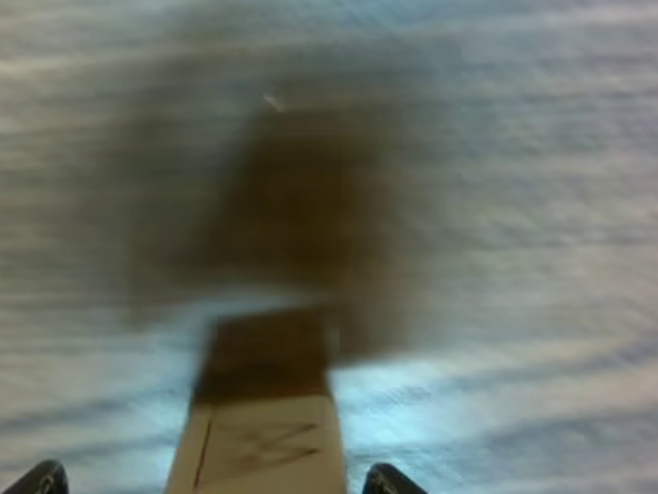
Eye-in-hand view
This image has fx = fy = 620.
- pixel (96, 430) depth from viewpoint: 0.121 meters
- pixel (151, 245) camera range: 0.111 meters
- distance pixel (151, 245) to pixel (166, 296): 0.010 meters
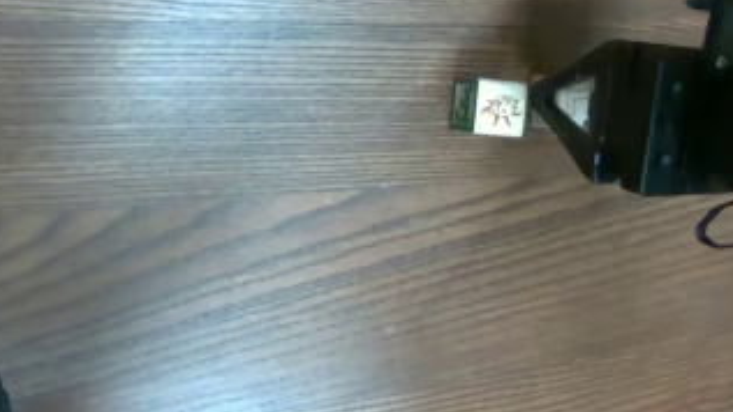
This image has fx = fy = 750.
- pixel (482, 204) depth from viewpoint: 0.442 meters
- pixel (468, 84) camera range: 0.409 meters
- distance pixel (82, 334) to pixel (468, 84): 0.236 meters
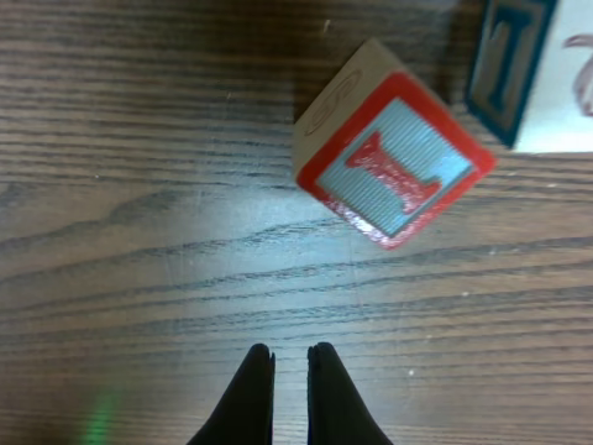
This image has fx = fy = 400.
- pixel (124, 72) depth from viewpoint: 0.099 meters
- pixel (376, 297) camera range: 0.140 meters
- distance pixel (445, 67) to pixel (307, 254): 0.066 meters
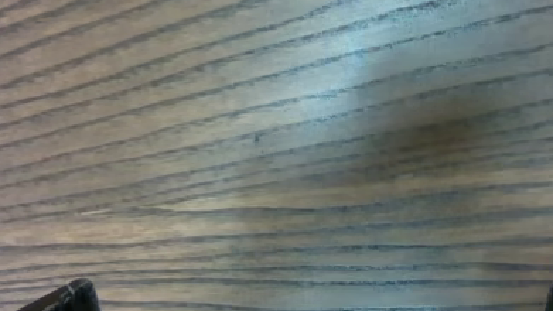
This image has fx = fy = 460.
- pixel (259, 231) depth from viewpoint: 0.160 meters
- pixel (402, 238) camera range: 0.147 meters
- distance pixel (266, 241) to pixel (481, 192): 0.073 meters
